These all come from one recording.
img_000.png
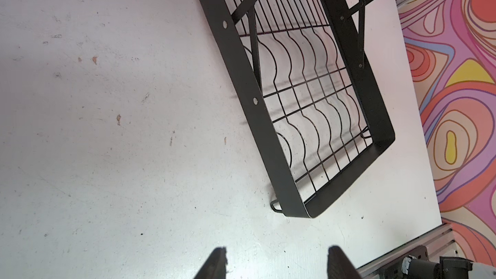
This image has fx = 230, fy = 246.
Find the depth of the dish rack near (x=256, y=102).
285 millimetres.

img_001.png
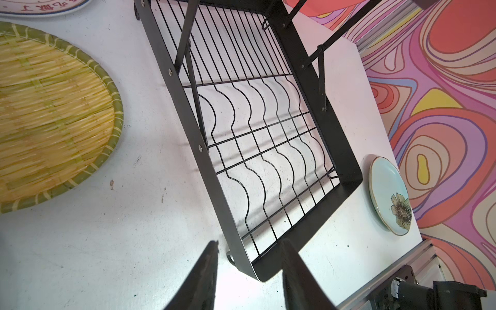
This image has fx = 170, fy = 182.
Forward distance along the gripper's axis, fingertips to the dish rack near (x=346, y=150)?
249 millimetres.

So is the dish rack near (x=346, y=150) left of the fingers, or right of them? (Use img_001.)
Right.

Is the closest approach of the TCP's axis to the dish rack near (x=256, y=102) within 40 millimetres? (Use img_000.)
Yes.

